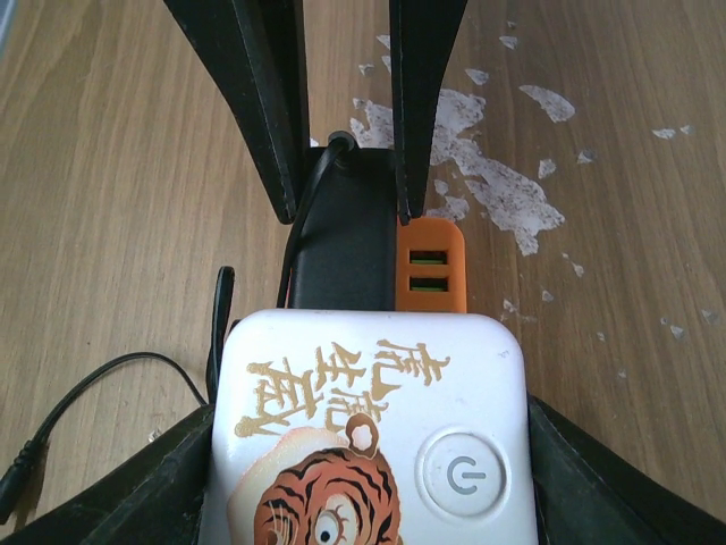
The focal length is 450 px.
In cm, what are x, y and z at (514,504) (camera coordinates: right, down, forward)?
(2.4, 3.8, 7.2)

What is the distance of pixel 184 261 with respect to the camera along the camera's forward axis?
0.18m

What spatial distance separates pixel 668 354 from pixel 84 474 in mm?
222

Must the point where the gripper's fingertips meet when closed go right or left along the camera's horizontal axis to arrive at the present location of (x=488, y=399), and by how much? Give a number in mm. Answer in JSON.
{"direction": "right", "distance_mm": 21}

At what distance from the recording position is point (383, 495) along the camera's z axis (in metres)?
0.07

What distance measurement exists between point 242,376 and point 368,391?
0.074 ft

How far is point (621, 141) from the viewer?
198 mm

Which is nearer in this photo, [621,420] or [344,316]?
[344,316]

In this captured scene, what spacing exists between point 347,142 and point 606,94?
0.16 metres

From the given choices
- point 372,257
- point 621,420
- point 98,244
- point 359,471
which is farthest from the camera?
point 98,244

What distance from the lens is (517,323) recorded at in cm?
17.3

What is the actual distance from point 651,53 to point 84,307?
28.2 cm

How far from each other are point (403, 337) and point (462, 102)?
0.16 metres

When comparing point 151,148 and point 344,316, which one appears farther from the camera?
point 151,148

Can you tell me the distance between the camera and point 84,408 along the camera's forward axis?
0.17 m

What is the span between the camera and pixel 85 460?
16.1 cm

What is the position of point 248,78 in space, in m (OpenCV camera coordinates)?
(-0.025, -0.042, 0.094)

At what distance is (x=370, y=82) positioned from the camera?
0.21 m

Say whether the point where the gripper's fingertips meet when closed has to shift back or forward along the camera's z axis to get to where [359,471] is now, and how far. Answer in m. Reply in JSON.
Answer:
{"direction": "back", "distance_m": 0.023}

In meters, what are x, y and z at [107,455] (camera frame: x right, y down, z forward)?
(-0.094, 0.067, 0.161)

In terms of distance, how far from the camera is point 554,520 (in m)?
0.07

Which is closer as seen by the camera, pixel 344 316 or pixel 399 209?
pixel 344 316

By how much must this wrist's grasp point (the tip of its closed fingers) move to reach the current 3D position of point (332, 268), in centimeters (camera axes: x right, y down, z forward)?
(-0.8, -3.4, 1.1)

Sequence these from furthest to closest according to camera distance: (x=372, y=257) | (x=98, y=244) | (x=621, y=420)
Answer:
(x=98, y=244), (x=621, y=420), (x=372, y=257)

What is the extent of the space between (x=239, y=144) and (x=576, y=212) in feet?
0.50

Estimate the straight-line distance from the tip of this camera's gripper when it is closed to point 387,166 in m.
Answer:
0.06

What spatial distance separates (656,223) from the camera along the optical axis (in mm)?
185
